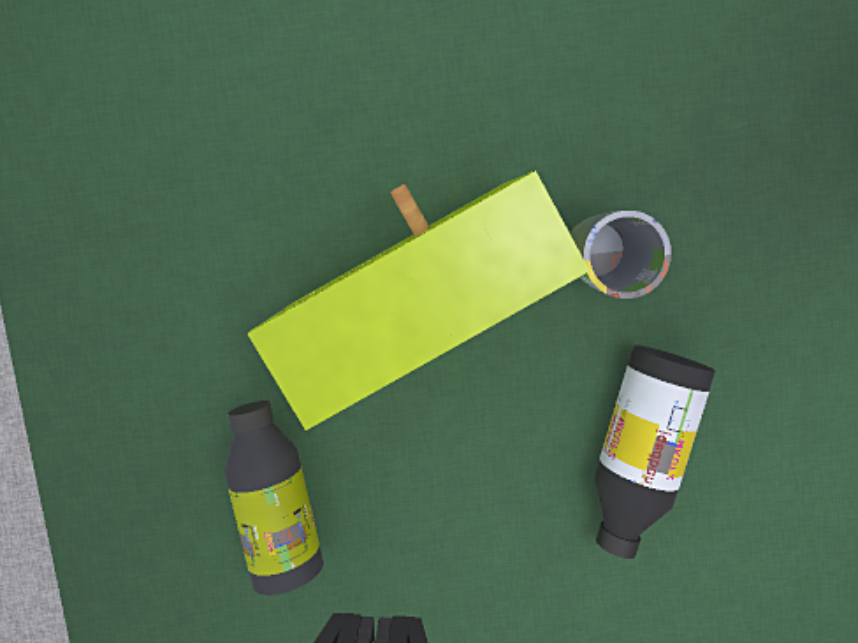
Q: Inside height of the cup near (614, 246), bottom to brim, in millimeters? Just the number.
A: 71
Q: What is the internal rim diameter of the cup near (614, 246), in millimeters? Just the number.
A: 49
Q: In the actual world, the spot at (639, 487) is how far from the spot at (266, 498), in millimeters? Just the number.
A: 259
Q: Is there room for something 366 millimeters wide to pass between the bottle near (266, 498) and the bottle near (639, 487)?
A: No
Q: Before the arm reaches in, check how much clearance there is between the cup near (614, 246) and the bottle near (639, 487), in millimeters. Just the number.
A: 47
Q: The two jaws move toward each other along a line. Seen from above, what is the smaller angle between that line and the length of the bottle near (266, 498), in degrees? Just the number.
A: 77
